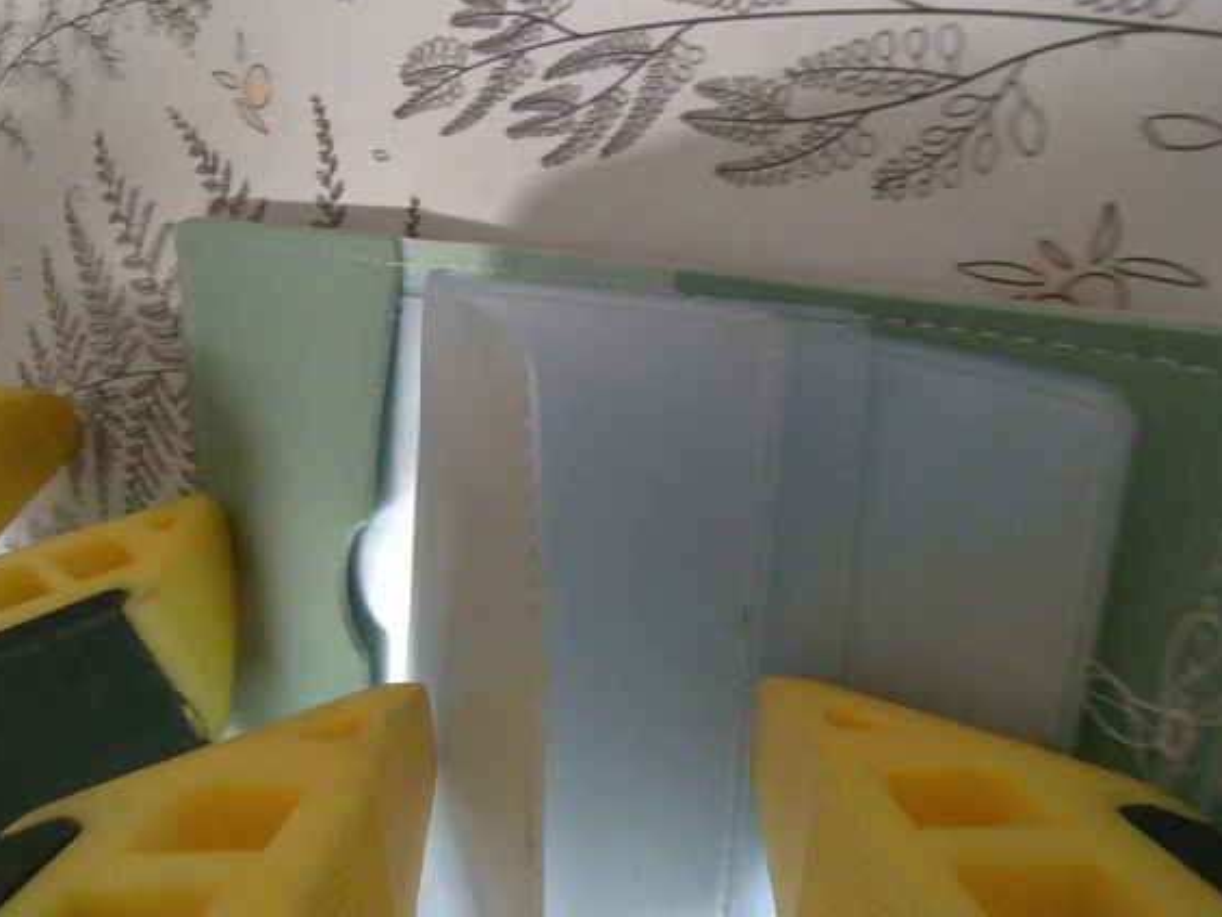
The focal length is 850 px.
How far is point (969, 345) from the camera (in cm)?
8.4
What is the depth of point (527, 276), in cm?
11.2
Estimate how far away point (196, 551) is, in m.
0.141
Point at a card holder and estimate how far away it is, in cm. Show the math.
Position in the image: (685, 499)
Edge pixels: (415, 591), (1091, 645)
Size in pixels = sqrt((1091 - 415)^2 + (645 - 591)^2) = 678 px
Physical size ≈ 8.2 cm
Distance from the camera = focal length * physical size / size in pixels = 850 * 8.2 / 678 = 10.3 cm
